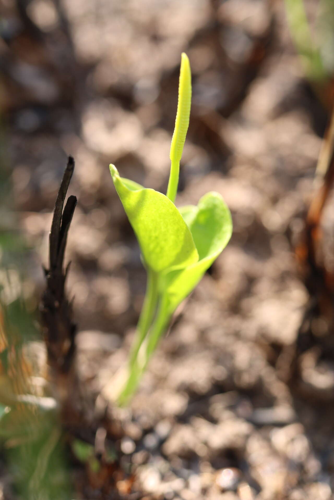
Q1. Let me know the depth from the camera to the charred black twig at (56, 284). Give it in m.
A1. 0.094

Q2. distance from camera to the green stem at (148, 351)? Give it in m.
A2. 0.115

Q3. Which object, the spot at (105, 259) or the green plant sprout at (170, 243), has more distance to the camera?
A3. spot at (105, 259)

